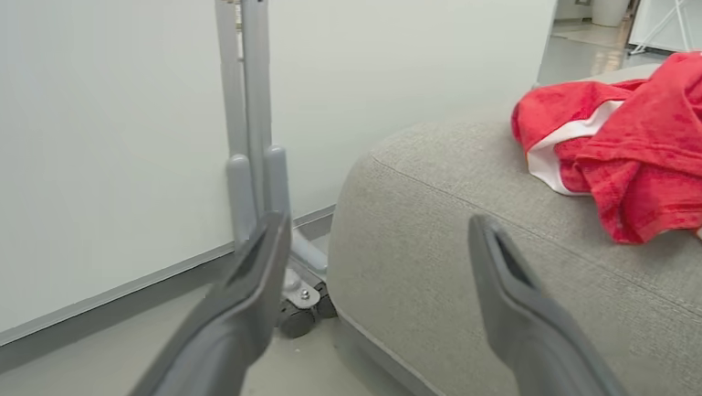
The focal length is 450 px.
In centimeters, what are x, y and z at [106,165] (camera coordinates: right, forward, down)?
(-32.3, 60.2, -4.3)

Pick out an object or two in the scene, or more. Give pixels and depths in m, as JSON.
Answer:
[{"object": "wheeled grey post", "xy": [252, 109], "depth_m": 0.719}]

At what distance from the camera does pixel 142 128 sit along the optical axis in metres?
0.616

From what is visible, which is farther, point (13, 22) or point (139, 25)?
point (139, 25)

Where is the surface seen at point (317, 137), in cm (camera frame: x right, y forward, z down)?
(-6.0, 83.2, -11.2)

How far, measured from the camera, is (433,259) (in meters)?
0.444

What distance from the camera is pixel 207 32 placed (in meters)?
0.626

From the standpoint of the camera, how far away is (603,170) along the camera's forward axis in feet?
1.173

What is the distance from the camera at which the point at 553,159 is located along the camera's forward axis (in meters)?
0.419

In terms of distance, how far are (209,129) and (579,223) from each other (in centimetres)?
52.5

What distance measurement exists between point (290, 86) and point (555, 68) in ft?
8.409

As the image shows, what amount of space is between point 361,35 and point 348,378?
577 mm

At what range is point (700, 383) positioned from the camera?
0.969ft

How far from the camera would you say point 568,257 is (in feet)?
1.198

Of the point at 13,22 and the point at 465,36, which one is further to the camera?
the point at 465,36

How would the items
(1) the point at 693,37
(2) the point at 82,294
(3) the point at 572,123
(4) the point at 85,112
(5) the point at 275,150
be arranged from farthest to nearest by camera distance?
(1) the point at 693,37
(5) the point at 275,150
(2) the point at 82,294
(4) the point at 85,112
(3) the point at 572,123

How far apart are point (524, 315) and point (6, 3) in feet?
1.958

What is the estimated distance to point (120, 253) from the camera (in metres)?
0.659
